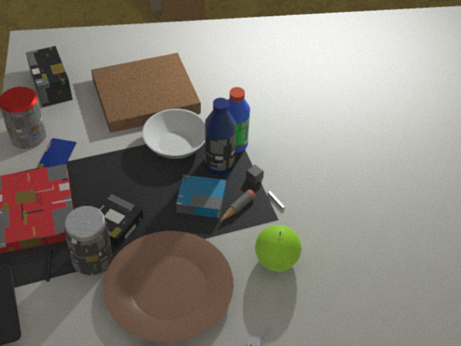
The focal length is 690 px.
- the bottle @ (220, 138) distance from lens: 1.31 m
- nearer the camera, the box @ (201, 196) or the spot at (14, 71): The box @ (201, 196)
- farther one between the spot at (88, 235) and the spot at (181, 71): The spot at (181, 71)
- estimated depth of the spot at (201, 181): 1.34 m
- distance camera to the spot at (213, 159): 1.35 m
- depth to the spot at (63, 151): 1.42 m
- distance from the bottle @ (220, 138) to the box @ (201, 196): 0.11 m
